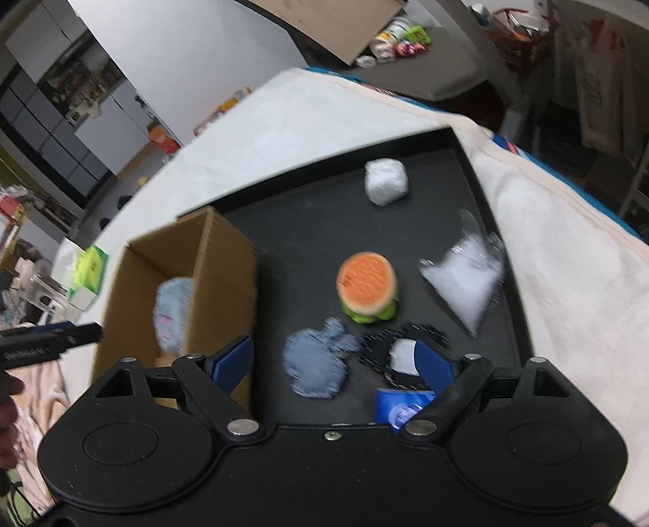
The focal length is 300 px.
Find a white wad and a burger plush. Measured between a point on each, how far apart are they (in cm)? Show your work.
White wad: pixel (385, 183), depth ≈ 30.5 cm
Burger plush: pixel (367, 286), depth ≈ 25.2 cm
Difference in the image plane ≈ 10.8 cm
Depth difference = 30.5 - 25.2 = 5.3 cm
Straight-line distance = √(difference in the image plane² + depth difference²) = √(10.8² + 5.3²) = 12.0 cm
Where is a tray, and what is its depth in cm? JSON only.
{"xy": [308, 227], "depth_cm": 35.0}
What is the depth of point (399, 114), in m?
0.396
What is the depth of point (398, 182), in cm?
30.2
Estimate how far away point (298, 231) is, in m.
0.353
